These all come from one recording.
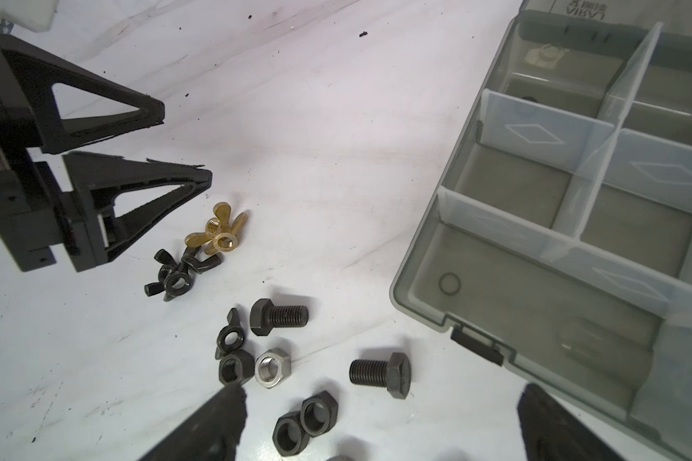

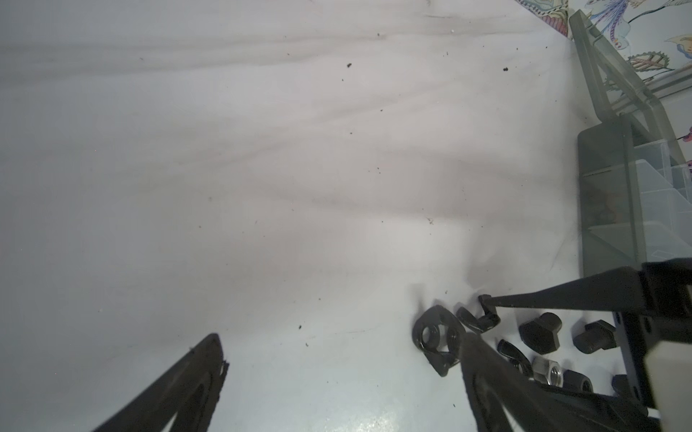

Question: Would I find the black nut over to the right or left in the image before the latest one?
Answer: Left.

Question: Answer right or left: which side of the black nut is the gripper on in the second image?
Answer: Left.

